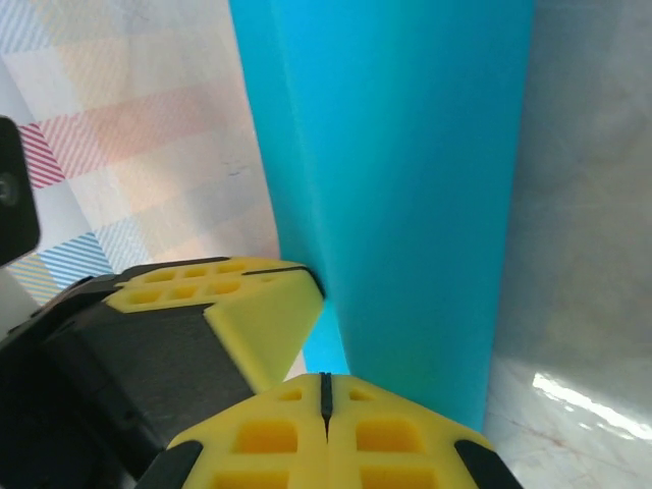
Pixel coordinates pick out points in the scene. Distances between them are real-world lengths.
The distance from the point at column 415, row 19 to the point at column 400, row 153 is 0.02 m.
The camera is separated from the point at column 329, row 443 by 0.06 m.
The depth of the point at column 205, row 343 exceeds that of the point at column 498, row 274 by 0.03 m.
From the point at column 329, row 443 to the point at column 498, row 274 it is 0.04 m.
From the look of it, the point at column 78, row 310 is 0.13 m from the camera.
